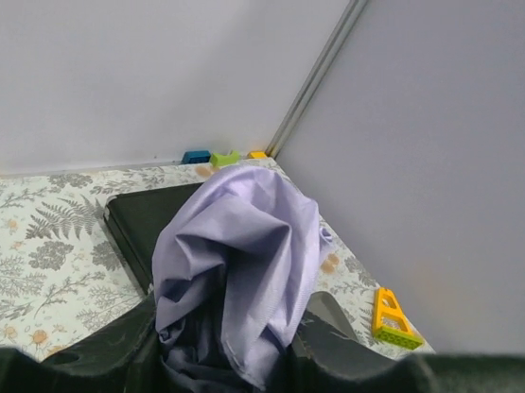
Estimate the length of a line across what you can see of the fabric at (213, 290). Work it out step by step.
True span ≈ 3.5 cm
Edge pixels: (153, 271), (300, 319)
Span in pixels = √((300 − 153)² + (319 − 271)²) = 155 px
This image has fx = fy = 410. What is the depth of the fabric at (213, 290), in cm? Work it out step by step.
Distance from the camera = focal length × true span ÷ span in pixels = 410 × 3.5 ÷ 155 = 9.3 cm
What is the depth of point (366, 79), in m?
0.899
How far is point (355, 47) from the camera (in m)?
0.906
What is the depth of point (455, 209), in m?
0.803
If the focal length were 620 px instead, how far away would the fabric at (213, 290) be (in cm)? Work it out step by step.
Distance from the camera = focal length × true span ÷ span in pixels = 620 × 3.5 ÷ 155 = 14.0 cm
